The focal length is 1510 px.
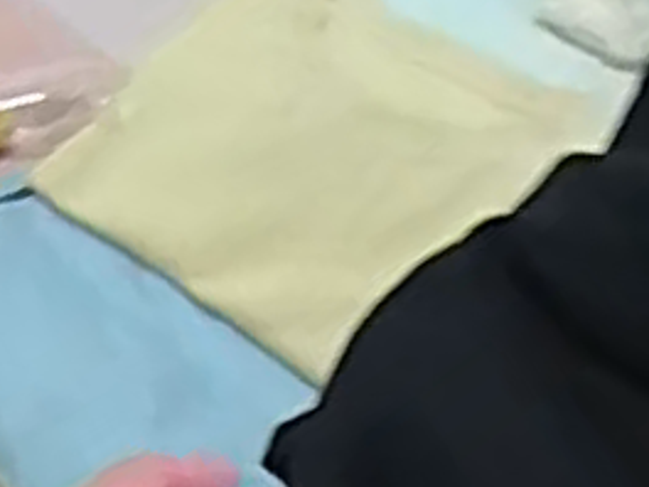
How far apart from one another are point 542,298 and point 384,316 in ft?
0.188

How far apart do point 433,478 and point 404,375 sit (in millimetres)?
38

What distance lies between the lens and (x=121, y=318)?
29.49 inches

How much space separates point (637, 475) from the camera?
0.512 meters

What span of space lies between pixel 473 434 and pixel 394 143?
329mm

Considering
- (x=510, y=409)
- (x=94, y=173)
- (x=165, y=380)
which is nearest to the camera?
(x=510, y=409)

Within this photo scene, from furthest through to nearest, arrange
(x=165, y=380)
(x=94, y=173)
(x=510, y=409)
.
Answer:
(x=94, y=173) → (x=165, y=380) → (x=510, y=409)

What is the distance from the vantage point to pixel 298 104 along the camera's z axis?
83.8 cm

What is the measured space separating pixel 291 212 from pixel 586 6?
24.0cm

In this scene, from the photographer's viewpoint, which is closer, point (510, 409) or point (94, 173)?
point (510, 409)

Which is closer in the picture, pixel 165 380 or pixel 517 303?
pixel 517 303

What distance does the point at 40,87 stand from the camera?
853 mm

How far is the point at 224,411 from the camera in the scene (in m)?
0.714

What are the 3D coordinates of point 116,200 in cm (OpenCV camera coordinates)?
(-11.3, -2.3, 82.1)

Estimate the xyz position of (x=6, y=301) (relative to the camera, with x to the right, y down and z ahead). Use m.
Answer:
(-0.161, 0.029, 0.765)

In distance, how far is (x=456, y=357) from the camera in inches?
21.15

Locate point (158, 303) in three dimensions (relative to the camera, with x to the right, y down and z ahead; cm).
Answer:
(-8.3, 3.0, 76.0)

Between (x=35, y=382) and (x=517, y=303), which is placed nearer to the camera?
(x=517, y=303)

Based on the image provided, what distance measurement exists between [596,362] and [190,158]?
353 mm

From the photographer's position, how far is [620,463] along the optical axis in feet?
1.686

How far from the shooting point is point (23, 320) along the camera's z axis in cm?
75.1

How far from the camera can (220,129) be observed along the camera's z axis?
0.835 m

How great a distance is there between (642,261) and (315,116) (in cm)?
32.5
